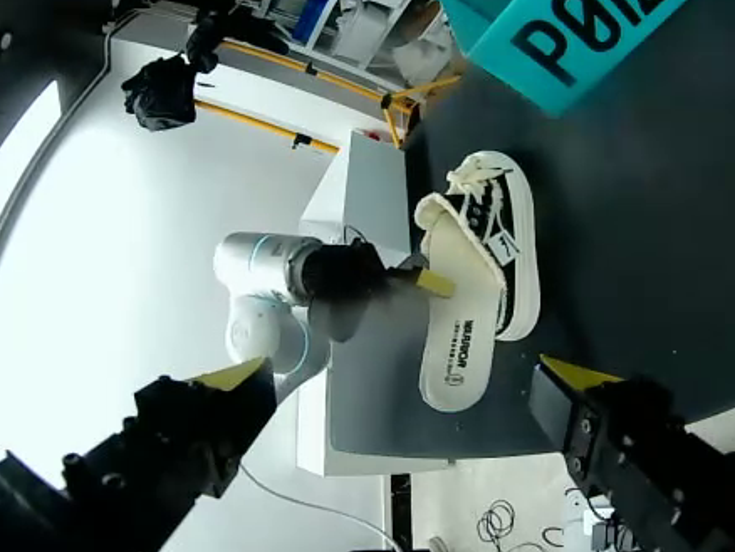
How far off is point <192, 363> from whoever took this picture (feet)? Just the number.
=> 5.0
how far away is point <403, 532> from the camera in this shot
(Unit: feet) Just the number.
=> 5.1
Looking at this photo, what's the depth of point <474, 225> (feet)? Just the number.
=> 1.2
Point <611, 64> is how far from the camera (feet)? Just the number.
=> 0.9
